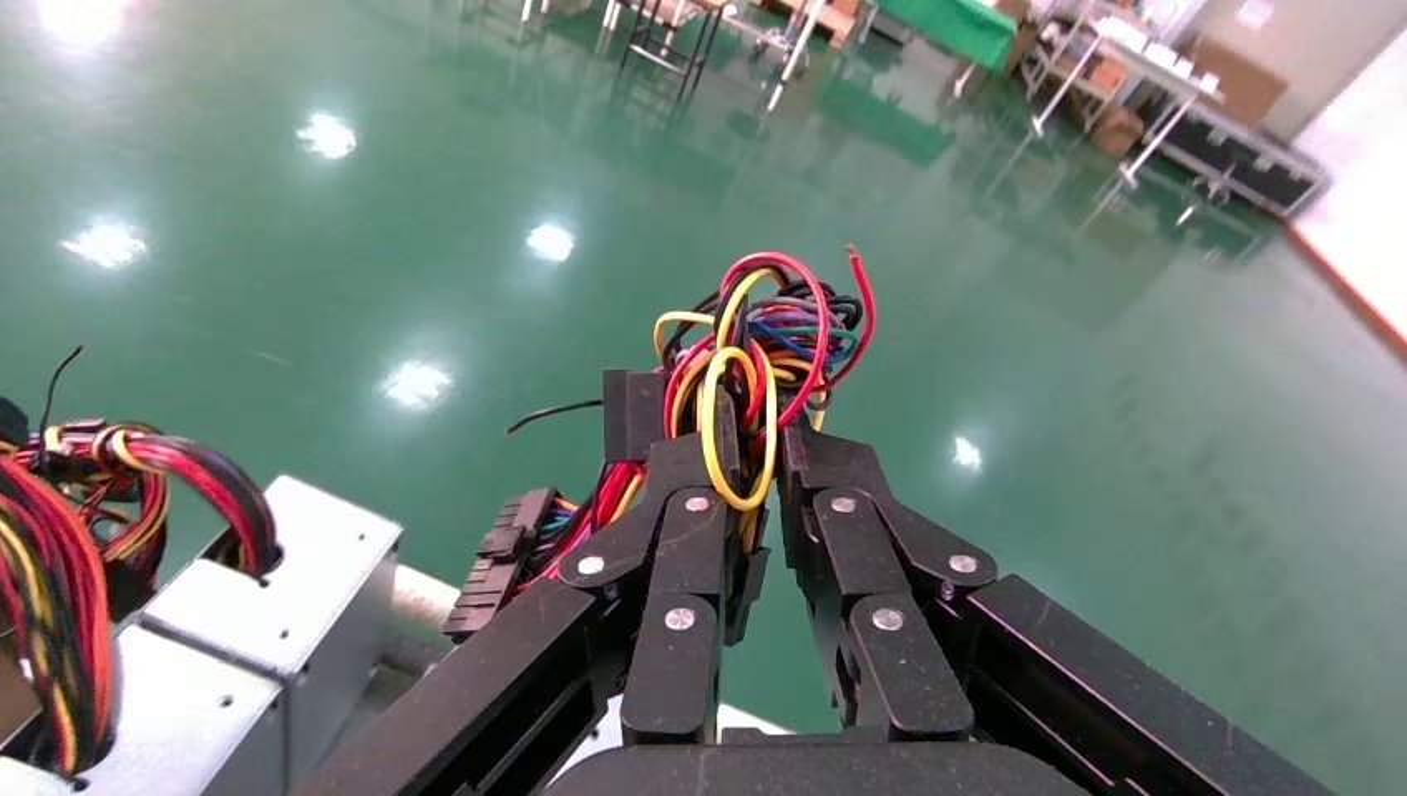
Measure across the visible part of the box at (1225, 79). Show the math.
Real size ~ 62.8 cm
Edges: (1193, 61), (1272, 107)
Size in pixels = sqrt((1272 - 1193)**2 + (107 - 61)**2) = 91 px
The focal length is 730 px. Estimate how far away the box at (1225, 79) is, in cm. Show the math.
Distance from the camera = focal length * real size / size in pixels = 730 * 62.8 / 91 = 503.8 cm
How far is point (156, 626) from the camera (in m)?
0.288
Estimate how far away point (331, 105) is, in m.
2.244
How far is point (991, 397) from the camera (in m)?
2.372
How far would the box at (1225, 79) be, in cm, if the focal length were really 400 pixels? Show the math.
Distance from the camera = focal length * real size / size in pixels = 400 * 62.8 / 91 = 276.0 cm
